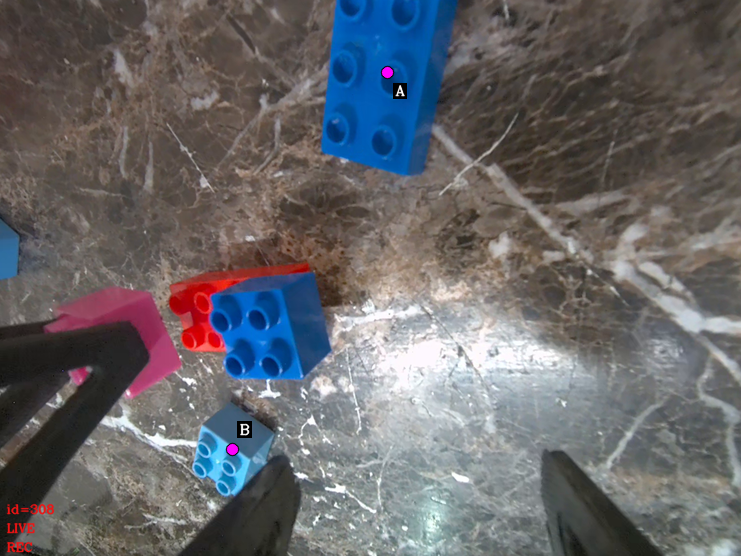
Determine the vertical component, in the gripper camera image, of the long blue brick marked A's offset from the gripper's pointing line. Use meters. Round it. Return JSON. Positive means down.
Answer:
{"down_m": -0.09}
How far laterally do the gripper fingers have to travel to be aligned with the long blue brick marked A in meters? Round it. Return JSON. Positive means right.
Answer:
{"right_m": -0.01}
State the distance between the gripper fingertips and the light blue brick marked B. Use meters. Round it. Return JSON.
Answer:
{"estimate_m": 0.13}
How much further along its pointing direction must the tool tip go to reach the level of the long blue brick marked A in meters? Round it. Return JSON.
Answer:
{"estimate_m": 0.05}
